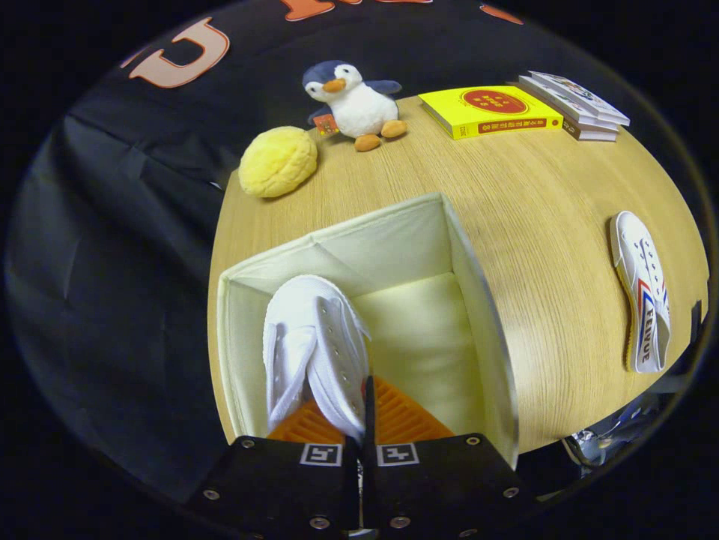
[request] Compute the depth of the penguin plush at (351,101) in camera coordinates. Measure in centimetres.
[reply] Roughly 32.3 cm.
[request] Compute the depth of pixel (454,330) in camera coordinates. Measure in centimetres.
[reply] Roughly 25.3 cm.
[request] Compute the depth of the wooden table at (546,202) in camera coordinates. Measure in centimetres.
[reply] Roughly 26.3 cm.
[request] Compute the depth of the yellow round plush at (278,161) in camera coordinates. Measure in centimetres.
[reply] Roughly 35.4 cm.
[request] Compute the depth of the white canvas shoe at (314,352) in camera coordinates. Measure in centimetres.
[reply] Roughly 11.6 cm.
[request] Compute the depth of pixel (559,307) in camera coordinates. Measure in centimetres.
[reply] Roughly 22.3 cm.
